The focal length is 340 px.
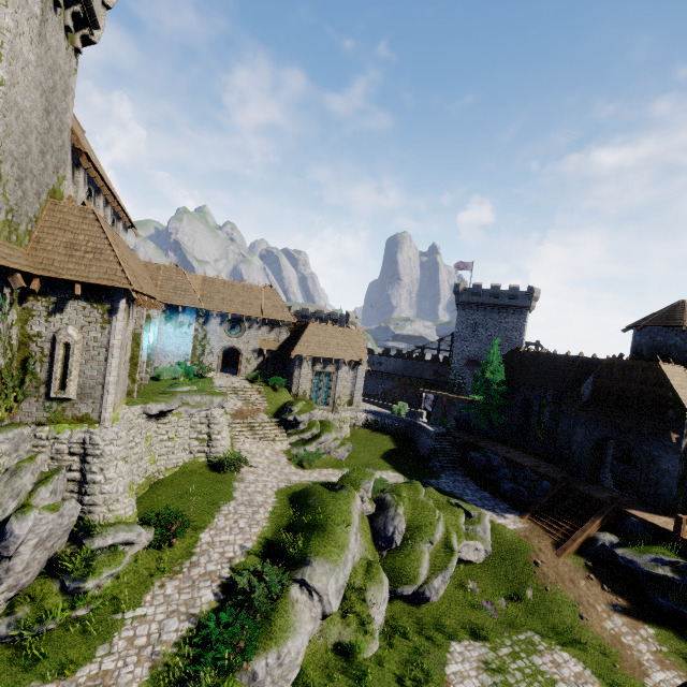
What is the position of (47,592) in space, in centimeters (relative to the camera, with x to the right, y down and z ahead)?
(-932, 783, 1082)

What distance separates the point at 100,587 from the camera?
11.7 meters

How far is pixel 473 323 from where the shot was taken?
5259 centimetres

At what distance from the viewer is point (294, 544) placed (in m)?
14.7

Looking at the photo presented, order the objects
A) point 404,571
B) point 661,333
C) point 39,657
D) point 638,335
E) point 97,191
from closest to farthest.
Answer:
point 39,657 < point 404,571 < point 97,191 < point 661,333 < point 638,335

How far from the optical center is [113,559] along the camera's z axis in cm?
1212

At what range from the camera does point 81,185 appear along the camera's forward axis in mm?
16578

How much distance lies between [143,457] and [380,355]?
45.7 meters

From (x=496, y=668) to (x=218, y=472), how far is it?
52.9 feet

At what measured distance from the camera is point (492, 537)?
66.5 feet

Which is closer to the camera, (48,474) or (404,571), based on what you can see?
(48,474)

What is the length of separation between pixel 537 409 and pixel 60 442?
114 ft

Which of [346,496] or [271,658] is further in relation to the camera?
[346,496]

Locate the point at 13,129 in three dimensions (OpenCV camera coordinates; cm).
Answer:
(-1044, -677, 1086)

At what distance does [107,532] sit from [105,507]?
3.56 feet

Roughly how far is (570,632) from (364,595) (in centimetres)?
963

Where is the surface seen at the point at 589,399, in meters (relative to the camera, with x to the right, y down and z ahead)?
(18.05, 4.13, 25.17)

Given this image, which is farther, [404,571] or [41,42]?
[404,571]

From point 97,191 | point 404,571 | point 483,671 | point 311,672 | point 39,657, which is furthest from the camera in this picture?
point 97,191

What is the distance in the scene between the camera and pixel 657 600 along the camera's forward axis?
16875mm

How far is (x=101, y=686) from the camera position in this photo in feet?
29.8

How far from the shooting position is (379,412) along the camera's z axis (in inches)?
1439

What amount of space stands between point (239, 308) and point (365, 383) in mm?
32383
